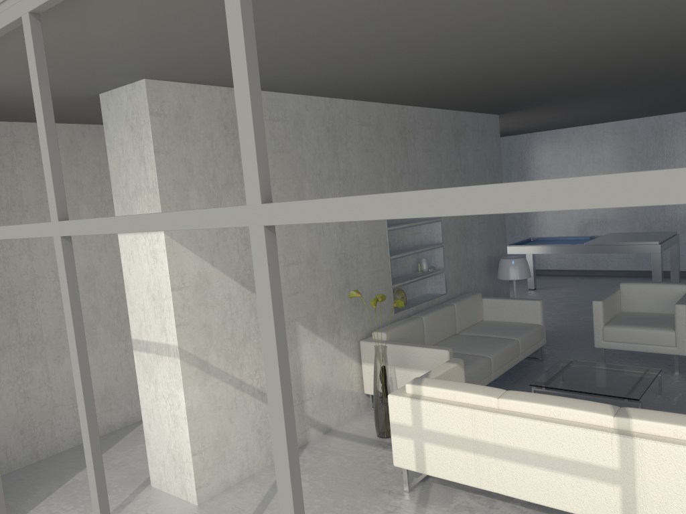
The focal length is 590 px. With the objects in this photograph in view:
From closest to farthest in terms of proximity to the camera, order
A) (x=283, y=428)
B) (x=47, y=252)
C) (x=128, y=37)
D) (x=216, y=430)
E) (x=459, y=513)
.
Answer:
1. (x=283, y=428)
2. (x=128, y=37)
3. (x=459, y=513)
4. (x=216, y=430)
5. (x=47, y=252)

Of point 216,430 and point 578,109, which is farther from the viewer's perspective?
point 578,109

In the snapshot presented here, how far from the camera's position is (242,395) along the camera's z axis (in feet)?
12.6

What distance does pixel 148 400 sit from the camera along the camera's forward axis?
12.2ft

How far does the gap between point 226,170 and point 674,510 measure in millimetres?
2955

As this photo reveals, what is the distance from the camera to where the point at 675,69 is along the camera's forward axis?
15.3 ft

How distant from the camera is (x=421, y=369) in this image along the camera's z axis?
4.41 m

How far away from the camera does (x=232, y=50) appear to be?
51.9 inches

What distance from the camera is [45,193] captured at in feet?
14.7

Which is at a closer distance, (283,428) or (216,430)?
(283,428)

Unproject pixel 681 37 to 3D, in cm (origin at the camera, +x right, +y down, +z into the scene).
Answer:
(200, -129, 350)

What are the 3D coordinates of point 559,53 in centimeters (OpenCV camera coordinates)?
(133, -125, 365)

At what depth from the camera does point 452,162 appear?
5993 millimetres

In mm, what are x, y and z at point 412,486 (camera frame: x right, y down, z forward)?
(411, 1359, 3517)

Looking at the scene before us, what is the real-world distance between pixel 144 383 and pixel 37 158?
1974 mm

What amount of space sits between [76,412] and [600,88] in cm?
524

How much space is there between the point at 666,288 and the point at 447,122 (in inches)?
102

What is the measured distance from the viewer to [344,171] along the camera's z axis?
4.64m

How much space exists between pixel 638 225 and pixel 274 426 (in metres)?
9.38

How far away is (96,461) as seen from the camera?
2.03 metres

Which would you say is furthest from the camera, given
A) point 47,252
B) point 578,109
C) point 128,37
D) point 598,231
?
point 598,231

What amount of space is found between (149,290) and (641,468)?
2.74m

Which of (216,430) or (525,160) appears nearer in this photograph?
(216,430)
